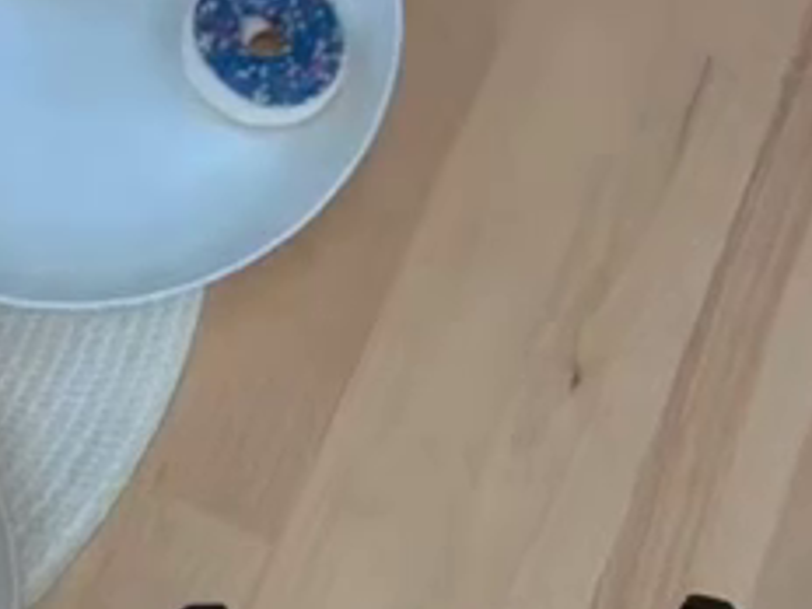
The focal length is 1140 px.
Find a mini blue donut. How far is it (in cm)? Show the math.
Location: (267, 43)
Endpoints: (187, 45), (344, 45)
Size in pixels = 344 - 187 = 157 px
Real size ≈ 4.7 cm
Distance = focal length * real size / size in pixels = 1140 * 4.7 / 157 = 34.1 cm
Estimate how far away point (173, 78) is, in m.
0.349
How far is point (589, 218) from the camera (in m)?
0.366
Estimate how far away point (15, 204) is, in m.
0.336
